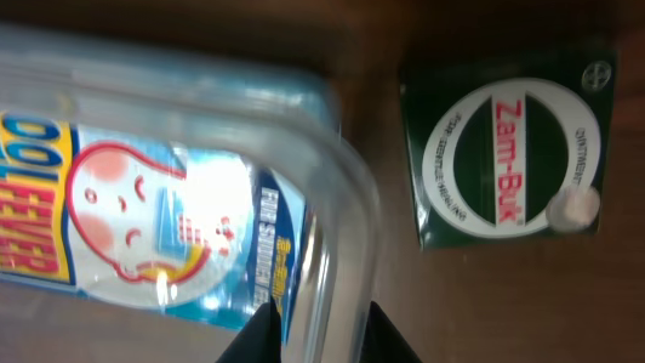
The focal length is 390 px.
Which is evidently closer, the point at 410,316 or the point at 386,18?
the point at 386,18

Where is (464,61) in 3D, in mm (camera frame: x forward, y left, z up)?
(141, -51, 43)

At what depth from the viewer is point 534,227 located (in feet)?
0.45

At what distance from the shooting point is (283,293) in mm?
183

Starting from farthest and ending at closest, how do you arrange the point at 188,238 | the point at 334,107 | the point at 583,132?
the point at 188,238 > the point at 334,107 > the point at 583,132

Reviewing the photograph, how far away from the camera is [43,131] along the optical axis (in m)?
0.16

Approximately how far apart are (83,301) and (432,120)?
20.1cm

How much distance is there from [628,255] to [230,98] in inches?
7.02

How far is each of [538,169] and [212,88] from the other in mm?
120

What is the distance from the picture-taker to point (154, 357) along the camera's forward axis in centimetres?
22.4

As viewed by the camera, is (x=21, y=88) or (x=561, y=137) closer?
(x=561, y=137)

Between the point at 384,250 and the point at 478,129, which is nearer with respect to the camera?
the point at 478,129

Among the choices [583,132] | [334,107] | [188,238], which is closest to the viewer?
[583,132]

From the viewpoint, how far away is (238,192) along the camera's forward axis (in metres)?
0.17

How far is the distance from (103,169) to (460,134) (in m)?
0.14

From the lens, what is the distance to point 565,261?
0.17 meters

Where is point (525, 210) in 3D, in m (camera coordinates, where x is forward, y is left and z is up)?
(0.136, -0.070, -0.010)

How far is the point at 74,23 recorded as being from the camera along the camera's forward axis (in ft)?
0.50

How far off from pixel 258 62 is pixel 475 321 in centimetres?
15.5

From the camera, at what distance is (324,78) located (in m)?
0.15

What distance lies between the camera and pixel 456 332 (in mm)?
194

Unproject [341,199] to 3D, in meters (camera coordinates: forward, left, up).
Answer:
(0.166, -0.008, -0.008)

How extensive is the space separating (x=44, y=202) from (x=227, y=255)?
3.34 inches
